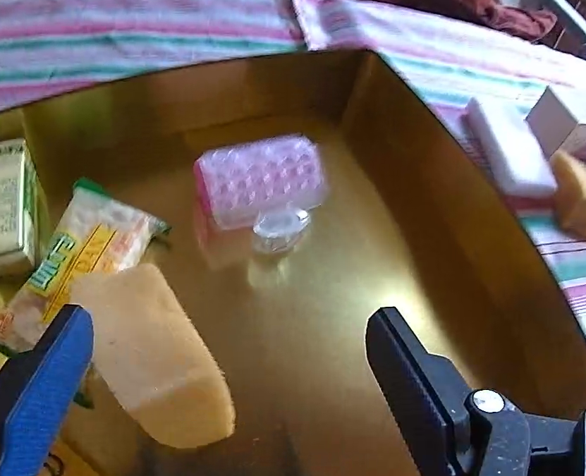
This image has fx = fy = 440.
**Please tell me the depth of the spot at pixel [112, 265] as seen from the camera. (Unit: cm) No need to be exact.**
19cm from the camera.

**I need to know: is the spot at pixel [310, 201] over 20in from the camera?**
No.

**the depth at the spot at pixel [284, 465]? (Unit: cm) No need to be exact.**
18cm.

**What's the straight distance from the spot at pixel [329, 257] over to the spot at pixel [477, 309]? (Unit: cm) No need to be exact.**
My estimate is 10cm.

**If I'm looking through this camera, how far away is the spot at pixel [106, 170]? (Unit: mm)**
243mm, roughly.

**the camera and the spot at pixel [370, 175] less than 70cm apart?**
Yes.

